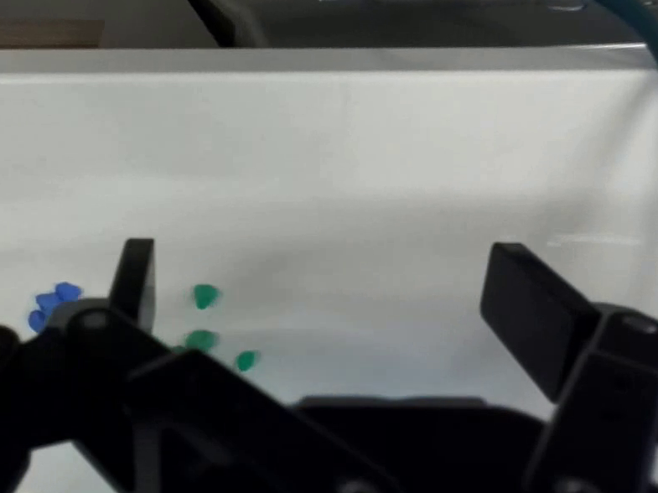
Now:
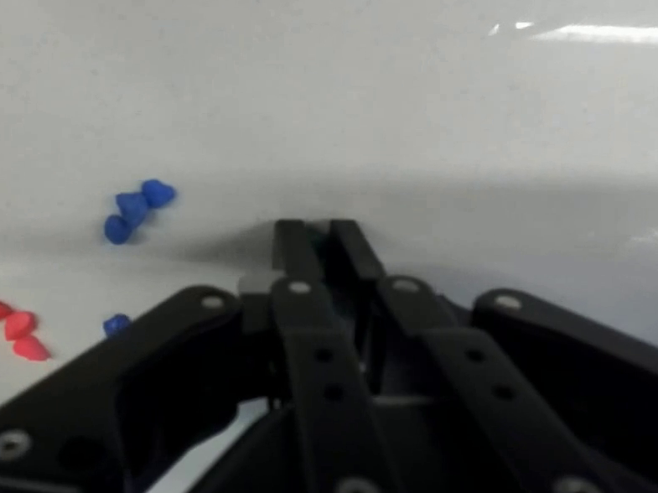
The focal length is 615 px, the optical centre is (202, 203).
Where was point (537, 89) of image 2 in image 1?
[337, 203]
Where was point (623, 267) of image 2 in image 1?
[421, 321]
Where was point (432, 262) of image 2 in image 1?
[281, 328]
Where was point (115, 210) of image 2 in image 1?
[35, 306]
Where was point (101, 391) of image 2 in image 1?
on the gripper
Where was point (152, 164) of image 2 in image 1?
[62, 272]
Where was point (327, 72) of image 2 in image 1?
[186, 201]
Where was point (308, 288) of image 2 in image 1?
on the gripper
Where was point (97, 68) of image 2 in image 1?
[15, 207]
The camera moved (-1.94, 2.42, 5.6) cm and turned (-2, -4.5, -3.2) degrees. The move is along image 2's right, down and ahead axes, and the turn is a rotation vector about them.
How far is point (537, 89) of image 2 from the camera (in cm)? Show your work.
Same point in image 1: (337, 203)
Lens distortion: small
With the camera's turn undone = (337, 203) rotated by (2, 4.5, 3.2) degrees = (389, 190)
Parallax in x = 389 - 537 = -148 px
Pixels from centre = 389 - 202 = 187 px
Depth = (focal length * move right - pixels from centre * move ahead) / parallax = (615 * (-1.94) - 187 * 5.6) / (-148) = (-1193.1 - 1047.2) / (-148) = -2240.3 / (-148) = 15.1 cm
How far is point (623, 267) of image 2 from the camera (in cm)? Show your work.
Same point in image 1: (421, 321)
Lens distortion: small
With the camera's turn undone = (421, 321) rotated by (2, 4.5, 3.2) degrees = (469, 316)
Parallax in x = 469 - 623 = -154 px
Pixels from centre = 469 - 202 = 267 px
Depth = (focal length * move right - pixels from centre * move ahead) / parallax = (615 * (-1.94) - 267 * 5.6) / (-154) = (-1193.1 - 1495.2) / (-154) = -2688.3 / (-154) = 17.5 cm
